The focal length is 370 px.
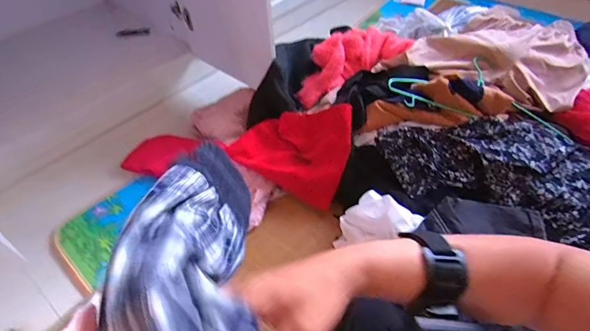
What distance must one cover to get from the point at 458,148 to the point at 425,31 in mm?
516

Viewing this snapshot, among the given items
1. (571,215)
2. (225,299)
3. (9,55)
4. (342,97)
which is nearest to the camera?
(225,299)

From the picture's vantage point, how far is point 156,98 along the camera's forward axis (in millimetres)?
1289

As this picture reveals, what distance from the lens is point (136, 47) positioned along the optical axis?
1.259m

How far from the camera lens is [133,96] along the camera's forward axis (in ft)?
4.201

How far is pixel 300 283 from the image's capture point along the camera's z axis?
0.246 m

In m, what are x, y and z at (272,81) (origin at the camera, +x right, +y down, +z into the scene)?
(-0.052, -0.200, 0.901)

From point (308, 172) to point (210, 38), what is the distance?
1.668 ft

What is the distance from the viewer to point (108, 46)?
125.5 centimetres

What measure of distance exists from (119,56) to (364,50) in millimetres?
796

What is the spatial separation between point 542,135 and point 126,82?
1224 mm

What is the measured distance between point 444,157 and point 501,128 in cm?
14.9

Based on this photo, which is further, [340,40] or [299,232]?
[340,40]

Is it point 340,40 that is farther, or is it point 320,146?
point 340,40

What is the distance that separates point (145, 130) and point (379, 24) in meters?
0.983

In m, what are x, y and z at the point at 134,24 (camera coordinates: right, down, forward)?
(-0.518, -0.456, 1.254)

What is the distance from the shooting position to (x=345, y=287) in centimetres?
25.9

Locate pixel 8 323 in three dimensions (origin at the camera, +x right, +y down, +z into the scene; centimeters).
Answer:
(-52.8, 29.4, 69.7)

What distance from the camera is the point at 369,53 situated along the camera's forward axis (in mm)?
1045

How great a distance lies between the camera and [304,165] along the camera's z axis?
829 millimetres

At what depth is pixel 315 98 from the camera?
39.84 inches

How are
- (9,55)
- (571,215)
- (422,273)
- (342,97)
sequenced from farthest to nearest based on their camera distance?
(9,55)
(342,97)
(571,215)
(422,273)

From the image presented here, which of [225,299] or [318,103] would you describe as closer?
[225,299]
